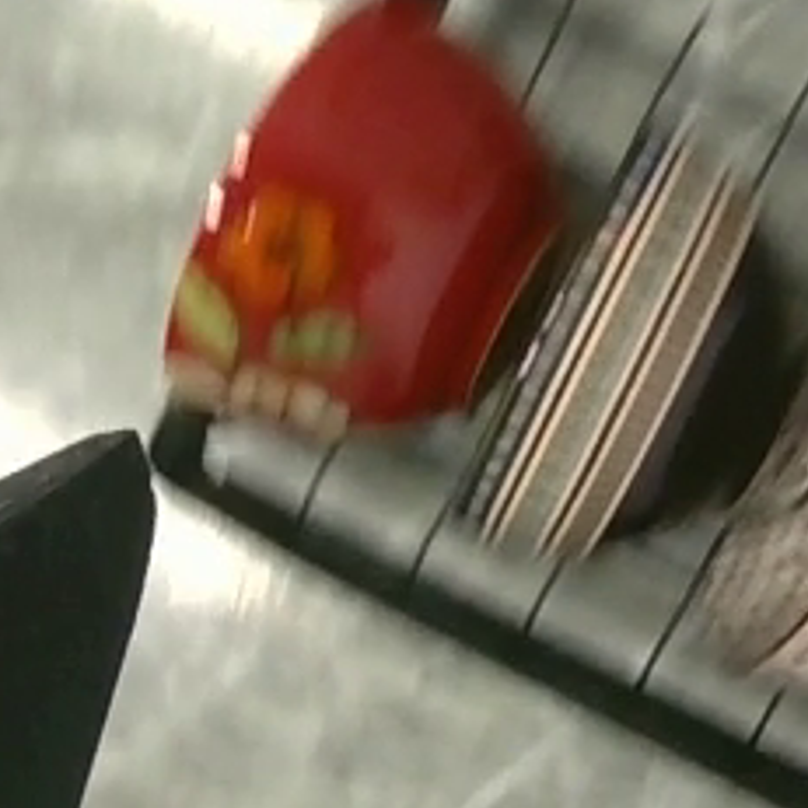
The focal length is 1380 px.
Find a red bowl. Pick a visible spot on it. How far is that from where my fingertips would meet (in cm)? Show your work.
Where the fingertips would meet: pixel (533, 468), depth ~ 14.9 cm
Red bowl: pixel (383, 225), depth ~ 29.3 cm
Forward = object depth - fingertip depth = 29.3 - 14.9 = 14.4 cm
Right of the fingertips ~ -3.7 cm
Down from the fingertips ~ -3.4 cm
Straight-line distance = sqrt(forward**2 + right**2 + down**2) = sqrt(14.4**2 + (-3.7)**2 + (-3.4)**2) = 15.3 cm
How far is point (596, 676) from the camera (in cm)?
36.1
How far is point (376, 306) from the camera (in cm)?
29.6
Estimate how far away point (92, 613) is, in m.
0.13
